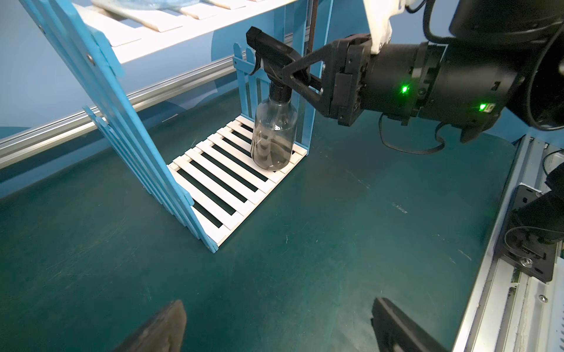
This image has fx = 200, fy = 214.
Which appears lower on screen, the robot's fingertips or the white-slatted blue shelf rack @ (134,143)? In the photo, the robot's fingertips appear lower than the white-slatted blue shelf rack @ (134,143).
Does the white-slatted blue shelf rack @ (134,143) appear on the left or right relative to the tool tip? From what I can see, left.
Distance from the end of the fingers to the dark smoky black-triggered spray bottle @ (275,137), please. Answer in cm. roughly 26.8 cm
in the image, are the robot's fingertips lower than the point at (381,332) No.
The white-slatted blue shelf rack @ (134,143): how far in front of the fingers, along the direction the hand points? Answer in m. Approximately 0.108 m.
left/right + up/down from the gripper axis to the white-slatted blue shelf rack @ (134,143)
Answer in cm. Go 12.7 cm to the left and 4.2 cm up.
